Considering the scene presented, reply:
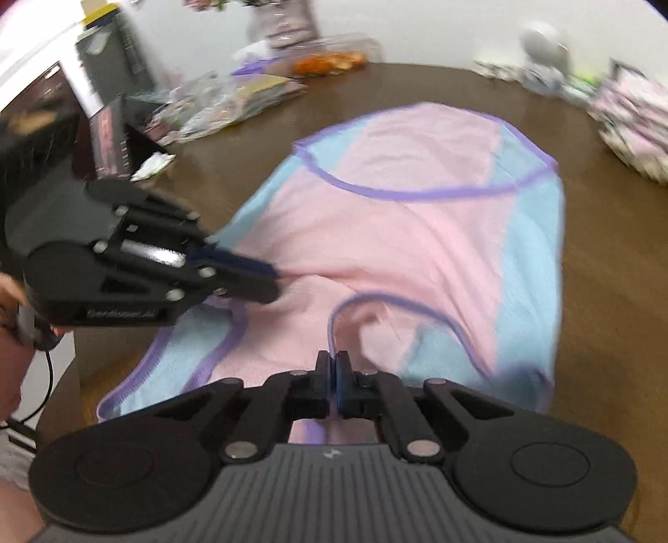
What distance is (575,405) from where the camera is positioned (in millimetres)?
121

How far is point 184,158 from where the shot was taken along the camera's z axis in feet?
1.632

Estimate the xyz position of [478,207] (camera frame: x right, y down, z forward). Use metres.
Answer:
(0.111, -0.060, 0.222)

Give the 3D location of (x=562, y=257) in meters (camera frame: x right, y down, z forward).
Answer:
(0.160, -0.018, 0.178)

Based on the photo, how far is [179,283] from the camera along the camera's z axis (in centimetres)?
14.6

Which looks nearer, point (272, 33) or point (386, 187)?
point (386, 187)

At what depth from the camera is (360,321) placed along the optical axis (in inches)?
7.31

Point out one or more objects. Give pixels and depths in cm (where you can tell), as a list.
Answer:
- garment (418, 234): 21.8 cm
- dark box (113, 54)

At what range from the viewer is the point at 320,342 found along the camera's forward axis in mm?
181

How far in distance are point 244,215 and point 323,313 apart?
0.159 m

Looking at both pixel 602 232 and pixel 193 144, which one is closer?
pixel 602 232

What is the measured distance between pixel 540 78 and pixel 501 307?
0.477 meters

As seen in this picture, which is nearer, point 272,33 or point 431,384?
point 431,384

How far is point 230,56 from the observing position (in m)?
1.062

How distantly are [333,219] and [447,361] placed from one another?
0.480 ft

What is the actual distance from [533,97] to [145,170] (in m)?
0.702

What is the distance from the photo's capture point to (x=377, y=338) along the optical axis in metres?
0.176

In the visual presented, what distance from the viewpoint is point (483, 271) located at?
18.2 cm
